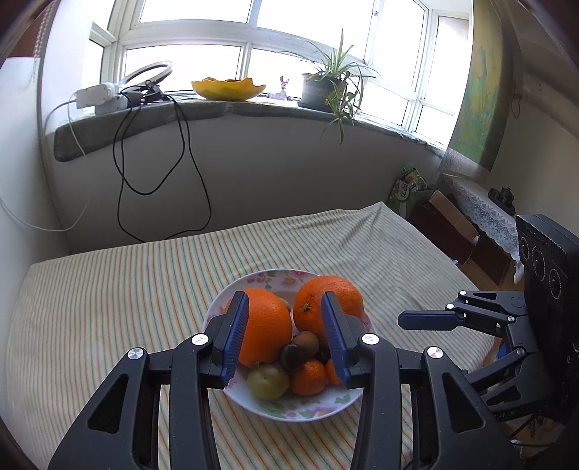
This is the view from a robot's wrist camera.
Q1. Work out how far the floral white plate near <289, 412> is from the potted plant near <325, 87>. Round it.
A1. About 65 centimetres.

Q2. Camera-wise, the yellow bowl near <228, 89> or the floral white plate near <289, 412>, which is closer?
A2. The floral white plate.

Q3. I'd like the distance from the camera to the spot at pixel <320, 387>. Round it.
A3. About 16 centimetres.

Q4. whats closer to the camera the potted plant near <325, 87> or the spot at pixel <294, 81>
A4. The potted plant near <325, 87>.

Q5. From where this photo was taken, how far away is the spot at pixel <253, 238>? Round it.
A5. About 35 centimetres.

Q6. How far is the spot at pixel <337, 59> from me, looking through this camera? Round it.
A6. About 49 centimetres.

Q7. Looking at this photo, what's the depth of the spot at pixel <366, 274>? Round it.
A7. About 32 centimetres.

